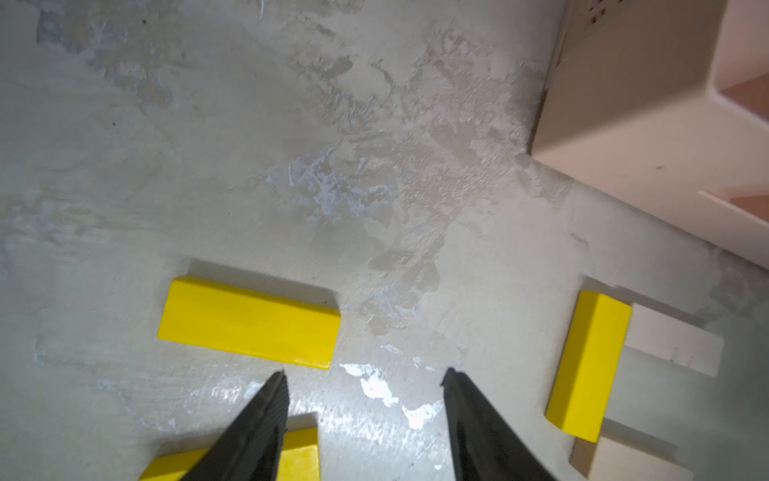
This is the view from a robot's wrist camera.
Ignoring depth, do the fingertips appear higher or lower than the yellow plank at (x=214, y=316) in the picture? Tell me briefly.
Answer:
The fingertips are lower in the picture.
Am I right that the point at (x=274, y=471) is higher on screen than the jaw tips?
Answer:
No.
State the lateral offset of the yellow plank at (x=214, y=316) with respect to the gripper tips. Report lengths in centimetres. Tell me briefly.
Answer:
Roughly 8.5cm to the left for the yellow plank at (x=214, y=316).
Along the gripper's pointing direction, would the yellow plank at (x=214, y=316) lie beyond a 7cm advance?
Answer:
no
